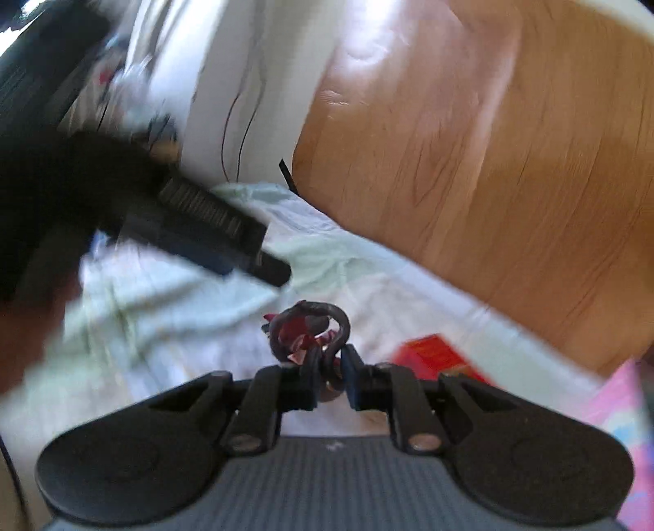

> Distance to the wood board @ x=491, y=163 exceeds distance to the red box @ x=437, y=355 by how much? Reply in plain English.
123 millimetres more distance.
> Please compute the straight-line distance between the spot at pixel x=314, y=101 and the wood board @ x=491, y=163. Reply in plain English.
Estimated: 361 millimetres.
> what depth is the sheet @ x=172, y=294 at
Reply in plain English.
221 millimetres.
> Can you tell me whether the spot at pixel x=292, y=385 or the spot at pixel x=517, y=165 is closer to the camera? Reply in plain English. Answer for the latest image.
The spot at pixel x=292, y=385 is closer.
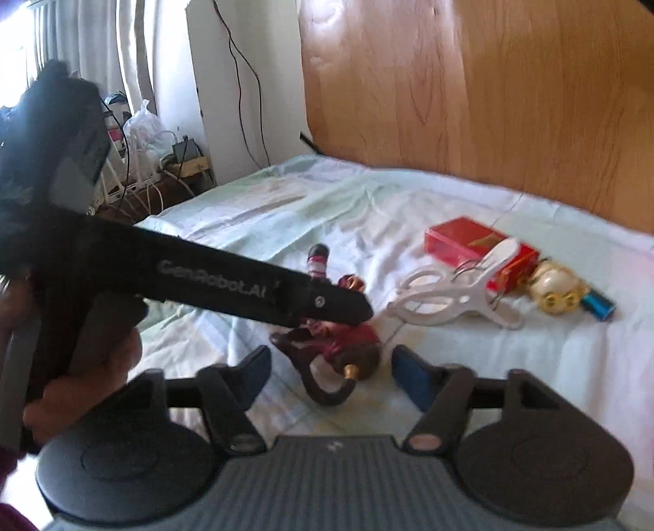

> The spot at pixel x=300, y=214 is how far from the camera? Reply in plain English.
The spot at pixel x=300, y=214 sits about 357 millimetres away.
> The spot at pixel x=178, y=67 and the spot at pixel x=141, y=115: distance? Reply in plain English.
They're about 172 millimetres apart.
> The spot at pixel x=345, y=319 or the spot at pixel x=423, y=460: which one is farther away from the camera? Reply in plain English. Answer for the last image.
It would be the spot at pixel x=345, y=319.
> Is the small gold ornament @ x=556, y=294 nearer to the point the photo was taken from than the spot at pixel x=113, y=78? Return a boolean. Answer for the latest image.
true
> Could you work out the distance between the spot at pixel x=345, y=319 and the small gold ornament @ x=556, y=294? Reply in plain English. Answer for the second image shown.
approx 144 millimetres
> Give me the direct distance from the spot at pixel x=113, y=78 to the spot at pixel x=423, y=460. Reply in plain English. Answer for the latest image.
Roughly 1535 millimetres.
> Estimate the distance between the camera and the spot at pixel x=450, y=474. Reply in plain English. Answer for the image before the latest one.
Its depth is about 45 millimetres.
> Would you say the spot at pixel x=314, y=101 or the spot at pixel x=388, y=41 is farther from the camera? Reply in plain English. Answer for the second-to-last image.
It's the spot at pixel x=314, y=101.
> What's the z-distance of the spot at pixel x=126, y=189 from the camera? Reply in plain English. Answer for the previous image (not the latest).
Its depth is about 77 millimetres.
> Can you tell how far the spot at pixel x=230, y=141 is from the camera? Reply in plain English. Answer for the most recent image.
Somewhere near 699 millimetres.
